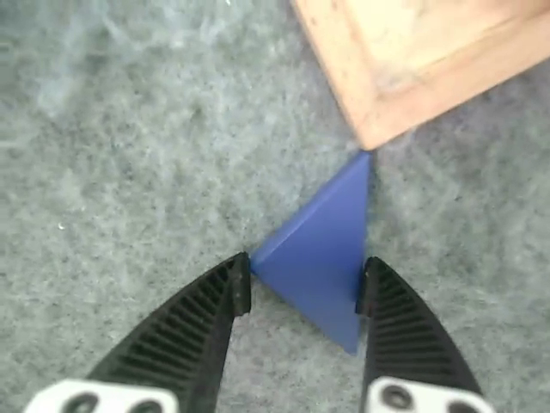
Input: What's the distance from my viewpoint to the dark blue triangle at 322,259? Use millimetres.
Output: Its depth is about 114 millimetres.
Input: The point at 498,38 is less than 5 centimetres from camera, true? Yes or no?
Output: no
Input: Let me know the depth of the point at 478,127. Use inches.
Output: Roughly 4.5 inches from the viewpoint.
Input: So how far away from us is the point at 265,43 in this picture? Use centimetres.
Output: The point at 265,43 sits about 10.5 centimetres away.
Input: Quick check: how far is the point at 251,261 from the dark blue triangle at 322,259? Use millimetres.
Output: roughly 22 millimetres
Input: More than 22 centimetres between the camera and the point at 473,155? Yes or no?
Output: no
